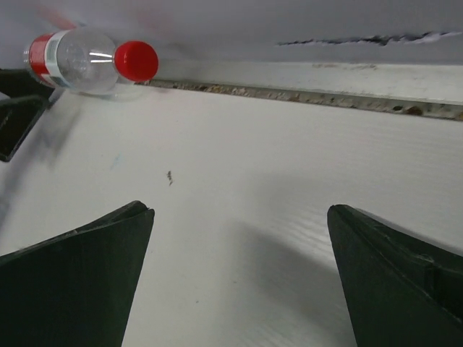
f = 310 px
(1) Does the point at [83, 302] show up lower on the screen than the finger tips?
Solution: Yes.
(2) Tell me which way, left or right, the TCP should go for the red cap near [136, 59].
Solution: The red cap near [136, 59] is positioned to the gripper's left.
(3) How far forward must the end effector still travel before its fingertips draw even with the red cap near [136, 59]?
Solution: Measured along the approach axis, the fingertips are short of the red cap near [136, 59] by 15.4cm.
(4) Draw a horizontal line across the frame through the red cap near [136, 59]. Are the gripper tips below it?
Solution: Yes.
